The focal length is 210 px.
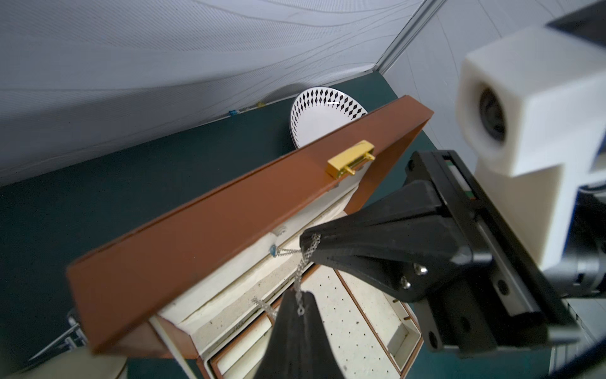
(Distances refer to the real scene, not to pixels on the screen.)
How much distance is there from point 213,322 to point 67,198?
211 millimetres

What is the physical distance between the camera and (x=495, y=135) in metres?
0.072

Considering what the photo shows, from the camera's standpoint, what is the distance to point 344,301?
9.99 inches

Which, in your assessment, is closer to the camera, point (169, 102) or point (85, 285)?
point (85, 285)

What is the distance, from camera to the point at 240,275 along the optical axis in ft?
0.599

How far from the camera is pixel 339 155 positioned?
11.4 centimetres

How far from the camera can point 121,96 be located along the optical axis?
0.774ft

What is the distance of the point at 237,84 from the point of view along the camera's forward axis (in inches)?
13.28

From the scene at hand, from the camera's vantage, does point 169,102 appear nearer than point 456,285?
No

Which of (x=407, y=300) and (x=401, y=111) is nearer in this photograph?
(x=407, y=300)

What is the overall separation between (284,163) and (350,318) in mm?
222

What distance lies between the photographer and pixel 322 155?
0.119 m

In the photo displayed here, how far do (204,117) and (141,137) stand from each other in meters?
0.092

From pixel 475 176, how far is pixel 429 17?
0.564 metres

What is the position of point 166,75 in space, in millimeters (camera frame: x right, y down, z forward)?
(-157, -120, 250)

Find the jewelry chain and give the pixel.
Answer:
[303,262]

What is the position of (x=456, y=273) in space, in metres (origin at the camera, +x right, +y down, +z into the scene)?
(0.075, 0.041, 0.101)

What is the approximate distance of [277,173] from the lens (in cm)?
10.4
